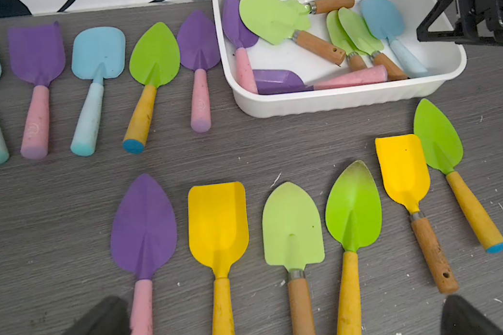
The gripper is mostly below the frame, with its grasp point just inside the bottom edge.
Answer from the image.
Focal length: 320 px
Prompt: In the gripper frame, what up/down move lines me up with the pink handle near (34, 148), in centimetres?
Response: down by 9.6

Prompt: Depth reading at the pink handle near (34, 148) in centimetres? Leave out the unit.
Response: 37.8

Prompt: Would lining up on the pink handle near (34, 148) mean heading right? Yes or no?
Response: no

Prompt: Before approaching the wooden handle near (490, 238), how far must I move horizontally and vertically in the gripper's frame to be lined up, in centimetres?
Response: right by 25.2, down by 18.6

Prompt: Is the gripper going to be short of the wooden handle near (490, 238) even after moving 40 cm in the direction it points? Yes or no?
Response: no

